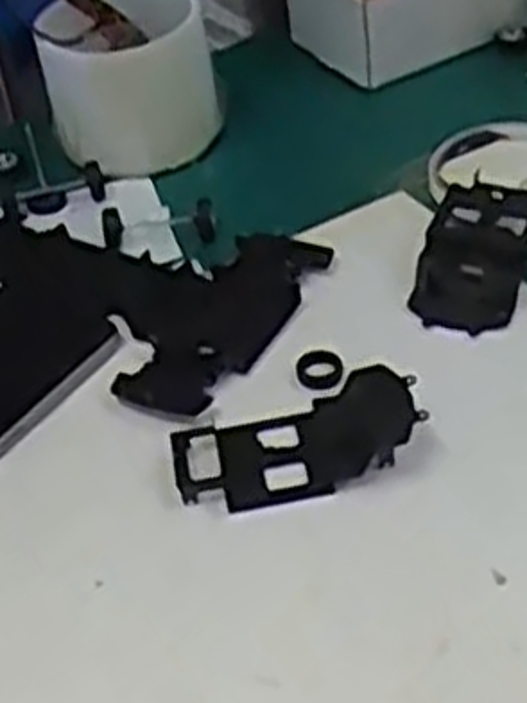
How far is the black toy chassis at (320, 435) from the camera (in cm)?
50.6
